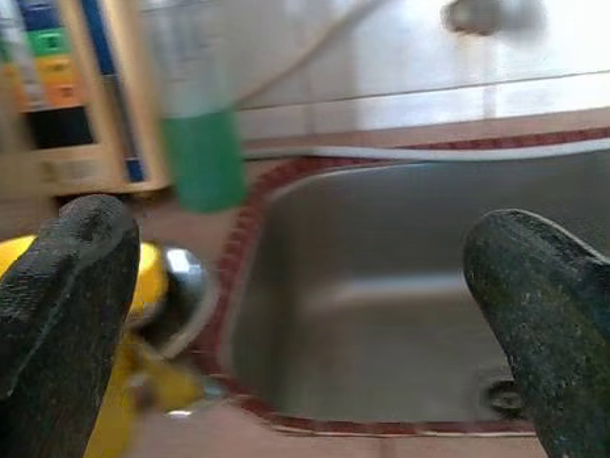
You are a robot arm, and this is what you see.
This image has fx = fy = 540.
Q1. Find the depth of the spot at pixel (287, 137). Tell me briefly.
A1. Looks like 56.1 centimeters.

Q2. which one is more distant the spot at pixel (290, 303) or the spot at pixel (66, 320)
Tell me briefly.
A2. Farther: the spot at pixel (290, 303)

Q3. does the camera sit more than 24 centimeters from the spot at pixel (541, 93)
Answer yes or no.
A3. Yes.

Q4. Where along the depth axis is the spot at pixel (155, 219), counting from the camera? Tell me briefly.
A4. Roughly 40.6 centimeters from the viewpoint.

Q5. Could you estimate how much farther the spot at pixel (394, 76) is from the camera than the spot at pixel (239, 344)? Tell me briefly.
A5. That's about 23.1 centimeters.

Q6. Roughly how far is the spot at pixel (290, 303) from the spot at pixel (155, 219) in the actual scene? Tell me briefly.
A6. Looks like 14.1 centimeters.

